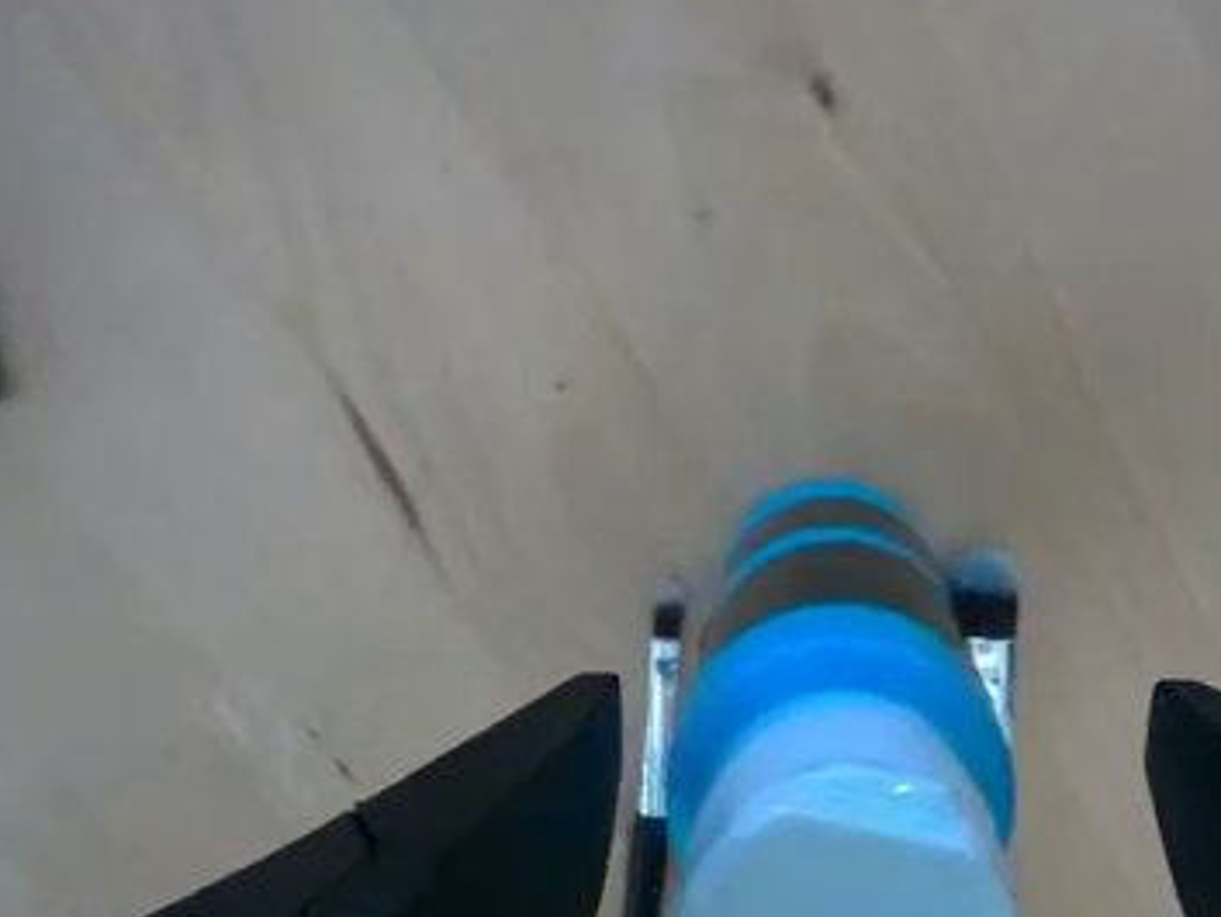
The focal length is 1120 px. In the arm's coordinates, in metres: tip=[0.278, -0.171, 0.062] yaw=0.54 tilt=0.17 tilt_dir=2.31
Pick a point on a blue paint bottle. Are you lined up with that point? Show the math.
Blue paint bottle: pixel (838, 776)
Going straight down, the gripper lands at: (881, 725)
Error right in the picture ≈ -0.005 m
Error up in the picture ≈ 0.005 m, after correcting for the viewing angle (in raw pixels, the point is below the landing spot)
Picture right, in the arm's axes = (cos(yaw), sin(yaw)) = (cos(0.54), sin(0.54)) = (0.858, 0.514)
Picture up, in the arm's axes = (-sin(yaw), cos(yaw)) = (-0.514, 0.858)
Move = error right · picture right + error up · picture up = -0.005 · (0.858, 0.514) + 0.005 · (-0.514, 0.858) = (-0.007, 0.002) m
New position = tip + move = (0.278, -0.171) + (-0.007, 0.002) = (0.271, -0.169) m
Distance to move = √((-0.007)² + 0.002²) = 0.007 m
Lined up (within 0.02 m)? 0.007 < 0.02, so yes
